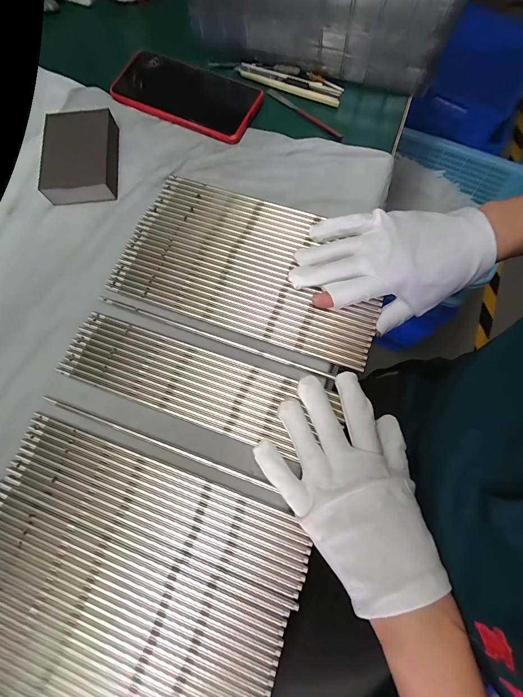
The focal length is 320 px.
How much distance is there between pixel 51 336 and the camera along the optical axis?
0.992ft

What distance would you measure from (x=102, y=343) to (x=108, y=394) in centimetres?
4.8

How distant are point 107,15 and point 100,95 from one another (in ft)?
0.52

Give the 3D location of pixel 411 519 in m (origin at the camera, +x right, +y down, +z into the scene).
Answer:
(0.105, 0.119, 0.226)

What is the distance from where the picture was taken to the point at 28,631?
0.788 ft

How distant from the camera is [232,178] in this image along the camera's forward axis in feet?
1.11

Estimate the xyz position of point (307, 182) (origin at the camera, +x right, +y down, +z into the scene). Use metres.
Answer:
(0.047, -0.171, 0.334)

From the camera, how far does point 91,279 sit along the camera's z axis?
1.038ft

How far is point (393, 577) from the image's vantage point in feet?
0.66

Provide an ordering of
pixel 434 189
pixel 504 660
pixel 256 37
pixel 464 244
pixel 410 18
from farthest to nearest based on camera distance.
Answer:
pixel 434 189
pixel 256 37
pixel 410 18
pixel 464 244
pixel 504 660

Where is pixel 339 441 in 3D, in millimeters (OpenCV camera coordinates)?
(61, 73, 253)

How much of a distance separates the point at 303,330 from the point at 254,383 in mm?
66

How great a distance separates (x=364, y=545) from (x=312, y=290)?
0.21 metres

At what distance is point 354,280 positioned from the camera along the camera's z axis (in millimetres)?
288

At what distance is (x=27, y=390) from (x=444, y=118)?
1192 mm

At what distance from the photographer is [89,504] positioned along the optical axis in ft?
0.87

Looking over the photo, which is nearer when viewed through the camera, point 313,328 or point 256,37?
point 313,328

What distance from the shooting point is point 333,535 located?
0.22 m

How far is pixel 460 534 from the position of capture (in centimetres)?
20.9

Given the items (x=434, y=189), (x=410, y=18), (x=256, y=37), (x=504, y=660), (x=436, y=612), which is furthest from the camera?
(x=434, y=189)

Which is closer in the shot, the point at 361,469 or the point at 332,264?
the point at 361,469

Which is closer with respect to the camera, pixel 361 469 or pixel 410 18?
pixel 361 469

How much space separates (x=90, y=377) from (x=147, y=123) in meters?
0.29
